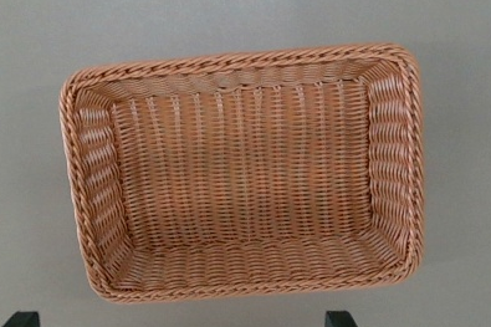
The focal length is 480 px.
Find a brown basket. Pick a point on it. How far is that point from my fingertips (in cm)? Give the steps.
Where the fingertips would meet: pixel (183, 321), depth ≈ 16.4 cm
Brown basket: pixel (233, 174), depth ≈ 52.5 cm
Ahead = object depth - fingertip depth = 52.5 - 16.4 = 36.1 cm
Right of the fingertips ≈ 3.1 cm
Down from the fingertips ≈ -2.4 cm
Straight-line distance = √(ahead² + right² + down²) = √(36.1² + 3.1² + (-2.4)²) = 36.3 cm
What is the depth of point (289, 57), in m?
0.444
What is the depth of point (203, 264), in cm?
51.7
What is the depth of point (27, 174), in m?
0.534
